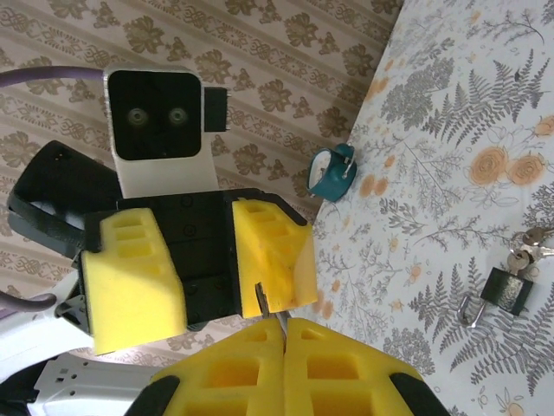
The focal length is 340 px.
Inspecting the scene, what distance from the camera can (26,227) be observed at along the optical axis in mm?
218

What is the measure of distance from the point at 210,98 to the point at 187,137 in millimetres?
22

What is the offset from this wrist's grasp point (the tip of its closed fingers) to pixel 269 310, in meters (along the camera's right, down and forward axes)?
(-0.005, 0.004, 0.035)

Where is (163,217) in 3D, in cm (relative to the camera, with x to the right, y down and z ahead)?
(-5.7, 0.5, 16.5)

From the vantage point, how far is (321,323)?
0.521 meters

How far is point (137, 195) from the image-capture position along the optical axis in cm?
16.8

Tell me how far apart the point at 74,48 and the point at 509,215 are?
2.350ft

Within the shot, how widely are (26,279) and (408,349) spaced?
2.293ft

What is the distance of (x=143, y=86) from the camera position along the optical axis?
150 millimetres

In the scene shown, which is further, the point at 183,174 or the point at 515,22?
the point at 515,22

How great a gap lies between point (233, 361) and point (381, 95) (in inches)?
23.75

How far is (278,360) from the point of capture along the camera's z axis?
69 millimetres

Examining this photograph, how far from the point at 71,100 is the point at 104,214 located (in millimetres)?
608

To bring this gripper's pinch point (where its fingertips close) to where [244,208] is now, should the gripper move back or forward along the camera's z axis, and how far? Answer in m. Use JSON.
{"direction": "forward", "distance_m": 0.061}

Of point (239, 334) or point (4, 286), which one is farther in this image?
point (4, 286)

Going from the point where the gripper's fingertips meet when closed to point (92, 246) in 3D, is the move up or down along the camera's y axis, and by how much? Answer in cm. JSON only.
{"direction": "up", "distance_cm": 2.2}

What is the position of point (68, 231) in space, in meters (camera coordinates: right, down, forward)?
(-0.135, 0.015, 0.215)

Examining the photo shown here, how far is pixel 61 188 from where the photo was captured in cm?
21.0

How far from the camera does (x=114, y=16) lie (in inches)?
24.08

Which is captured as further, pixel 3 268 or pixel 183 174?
pixel 3 268

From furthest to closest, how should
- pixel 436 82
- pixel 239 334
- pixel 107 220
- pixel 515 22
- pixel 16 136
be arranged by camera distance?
1. pixel 16 136
2. pixel 436 82
3. pixel 515 22
4. pixel 107 220
5. pixel 239 334

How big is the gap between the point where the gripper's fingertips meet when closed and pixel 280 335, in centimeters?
1.5

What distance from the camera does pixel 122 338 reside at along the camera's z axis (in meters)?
0.104

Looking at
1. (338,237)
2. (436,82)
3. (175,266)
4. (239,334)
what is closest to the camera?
(239,334)

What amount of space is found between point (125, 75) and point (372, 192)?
42.2 centimetres

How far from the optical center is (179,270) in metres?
0.170

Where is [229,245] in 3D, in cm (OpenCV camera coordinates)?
(-2.6, 2.0, 17.6)
